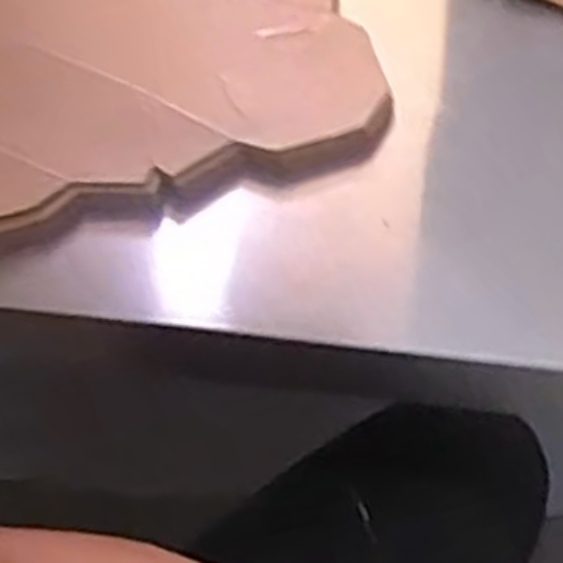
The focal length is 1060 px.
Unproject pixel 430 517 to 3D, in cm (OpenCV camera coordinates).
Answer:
(9.8, 15.5, 70.0)

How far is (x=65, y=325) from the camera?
51.2 cm

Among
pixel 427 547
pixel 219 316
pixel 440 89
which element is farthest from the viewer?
pixel 427 547

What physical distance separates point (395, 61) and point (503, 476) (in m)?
0.276

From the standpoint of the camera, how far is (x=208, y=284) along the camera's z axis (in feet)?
1.658

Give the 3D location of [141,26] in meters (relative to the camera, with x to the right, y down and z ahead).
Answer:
(-0.074, -0.136, 0.567)

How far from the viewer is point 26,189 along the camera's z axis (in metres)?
0.525

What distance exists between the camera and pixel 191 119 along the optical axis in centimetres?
53.3

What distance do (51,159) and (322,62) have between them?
0.478 feet

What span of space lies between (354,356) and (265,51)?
0.179 m

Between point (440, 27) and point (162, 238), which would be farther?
point (440, 27)

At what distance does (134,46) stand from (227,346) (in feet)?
0.577

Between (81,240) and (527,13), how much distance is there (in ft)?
0.915

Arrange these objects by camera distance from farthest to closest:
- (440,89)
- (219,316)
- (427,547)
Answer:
(427,547) → (440,89) → (219,316)

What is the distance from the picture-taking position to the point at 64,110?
54.2 cm

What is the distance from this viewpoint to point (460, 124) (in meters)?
0.638

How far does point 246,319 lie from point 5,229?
12.9 centimetres

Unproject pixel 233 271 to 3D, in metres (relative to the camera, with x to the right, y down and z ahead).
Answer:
(-0.022, -0.005, 0.510)

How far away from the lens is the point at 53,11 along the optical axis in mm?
584

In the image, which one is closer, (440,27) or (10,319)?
(10,319)

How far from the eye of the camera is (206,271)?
51.0 centimetres

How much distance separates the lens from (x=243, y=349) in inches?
19.26

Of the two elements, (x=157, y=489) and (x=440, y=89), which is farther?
(x=157, y=489)
